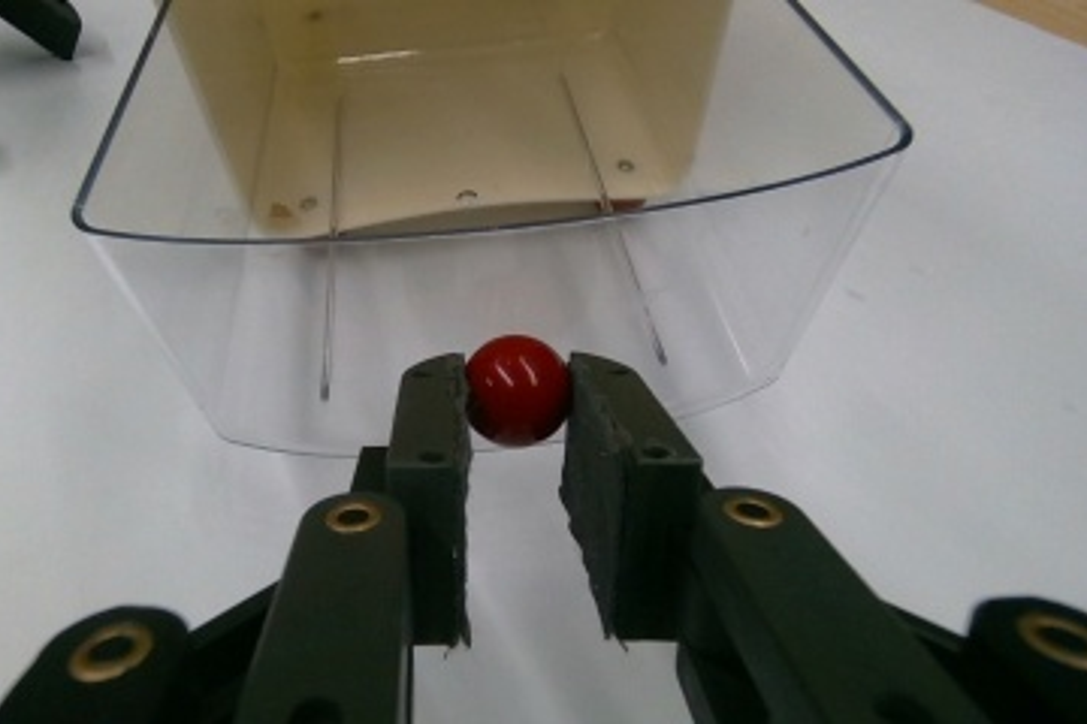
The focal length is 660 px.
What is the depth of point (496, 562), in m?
0.14
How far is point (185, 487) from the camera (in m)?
0.16
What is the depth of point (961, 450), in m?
0.15
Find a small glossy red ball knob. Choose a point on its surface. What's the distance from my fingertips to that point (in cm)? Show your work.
Where the fingertips would meet: pixel (512, 412), depth ≈ 11.2 cm
Small glossy red ball knob: pixel (517, 372), depth ≈ 9.8 cm
Ahead = object depth - fingertip depth = 9.8 - 11.2 = -1.4 cm
Right of the fingertips ≈ 0.0 cm
Down from the fingertips ≈ -0.7 cm
Distance = √(ahead² + right² + down²) = √((-1.4)² + 0.0² + (-0.7)²) = 1.6 cm
